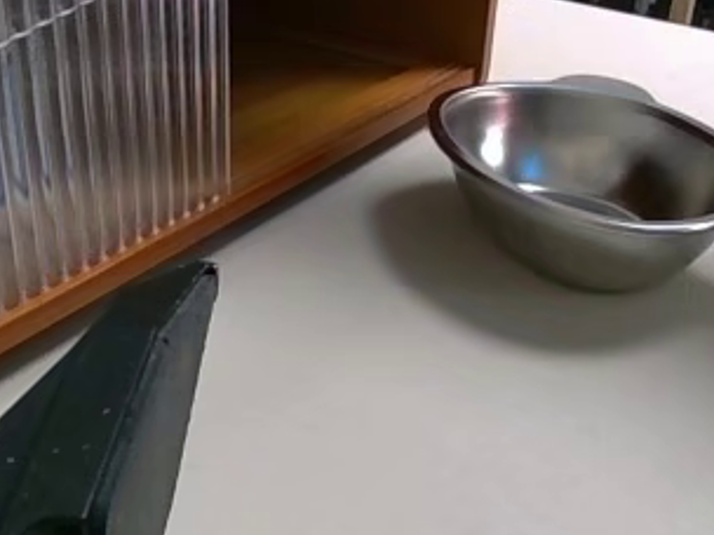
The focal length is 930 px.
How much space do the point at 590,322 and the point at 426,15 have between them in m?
0.225

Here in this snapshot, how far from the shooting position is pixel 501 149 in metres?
0.404

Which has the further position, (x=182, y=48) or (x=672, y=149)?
(x=672, y=149)

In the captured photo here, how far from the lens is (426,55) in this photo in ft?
1.629

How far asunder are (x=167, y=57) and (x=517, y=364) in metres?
0.150

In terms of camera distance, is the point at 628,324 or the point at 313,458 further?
the point at 628,324

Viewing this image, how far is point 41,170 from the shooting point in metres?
0.267

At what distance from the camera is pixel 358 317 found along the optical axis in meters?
0.321

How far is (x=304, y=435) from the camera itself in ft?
0.873

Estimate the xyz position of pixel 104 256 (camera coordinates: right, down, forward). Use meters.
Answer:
(-0.080, -0.003, 0.299)

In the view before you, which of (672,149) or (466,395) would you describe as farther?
(672,149)

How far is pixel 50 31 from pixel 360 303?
0.136 metres

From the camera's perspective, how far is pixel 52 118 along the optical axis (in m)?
0.266

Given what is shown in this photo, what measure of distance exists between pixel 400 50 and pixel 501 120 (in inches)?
4.69

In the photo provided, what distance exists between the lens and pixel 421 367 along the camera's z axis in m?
0.300

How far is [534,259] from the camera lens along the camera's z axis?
35.1 cm

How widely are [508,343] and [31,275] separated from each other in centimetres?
15.3

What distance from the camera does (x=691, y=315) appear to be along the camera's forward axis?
1.106 feet

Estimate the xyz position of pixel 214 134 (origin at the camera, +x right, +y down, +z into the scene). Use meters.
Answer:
(-0.050, -0.047, 0.329)

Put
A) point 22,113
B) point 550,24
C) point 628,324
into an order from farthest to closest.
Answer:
point 550,24 > point 628,324 > point 22,113

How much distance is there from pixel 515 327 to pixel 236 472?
11.9 cm

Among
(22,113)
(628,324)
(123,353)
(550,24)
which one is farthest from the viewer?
(550,24)

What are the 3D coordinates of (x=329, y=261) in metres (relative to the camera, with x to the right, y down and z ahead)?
(-0.010, -0.002, 0.351)
